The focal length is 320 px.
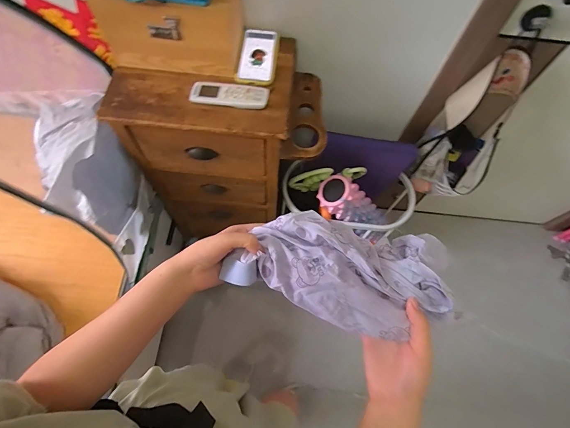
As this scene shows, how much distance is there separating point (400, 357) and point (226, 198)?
0.744 m

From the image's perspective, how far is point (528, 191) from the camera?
144.0 centimetres

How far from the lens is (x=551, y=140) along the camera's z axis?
1304 mm

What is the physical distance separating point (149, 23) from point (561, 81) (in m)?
1.423

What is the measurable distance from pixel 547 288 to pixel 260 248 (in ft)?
5.873

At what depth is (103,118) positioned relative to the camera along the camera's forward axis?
0.665 m

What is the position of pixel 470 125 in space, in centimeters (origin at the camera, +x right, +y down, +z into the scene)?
(59.7, -28.6, 103.8)

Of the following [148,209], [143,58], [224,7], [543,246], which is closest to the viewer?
[224,7]

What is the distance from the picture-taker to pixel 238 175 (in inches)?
34.74

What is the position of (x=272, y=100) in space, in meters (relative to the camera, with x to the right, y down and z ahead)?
(-0.027, -0.245, 0.691)

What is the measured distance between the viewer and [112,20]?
24.67 inches

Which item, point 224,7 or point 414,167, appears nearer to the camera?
point 224,7

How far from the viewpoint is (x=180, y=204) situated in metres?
1.025

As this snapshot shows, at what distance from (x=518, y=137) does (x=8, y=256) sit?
1885 mm

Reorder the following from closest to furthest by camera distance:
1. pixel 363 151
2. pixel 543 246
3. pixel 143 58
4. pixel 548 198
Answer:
pixel 143 58 < pixel 363 151 < pixel 548 198 < pixel 543 246

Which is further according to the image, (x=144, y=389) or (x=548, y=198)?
(x=548, y=198)

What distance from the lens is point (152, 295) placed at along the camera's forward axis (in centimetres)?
35.1

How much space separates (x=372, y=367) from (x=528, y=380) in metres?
1.759

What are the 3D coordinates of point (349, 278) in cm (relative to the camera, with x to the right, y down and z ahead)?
(6.9, 6.9, 34.2)

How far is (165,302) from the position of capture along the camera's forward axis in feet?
1.167

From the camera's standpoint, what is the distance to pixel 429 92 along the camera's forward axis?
88.6cm

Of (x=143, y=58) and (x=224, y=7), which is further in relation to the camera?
(x=143, y=58)

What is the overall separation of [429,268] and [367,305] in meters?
0.076
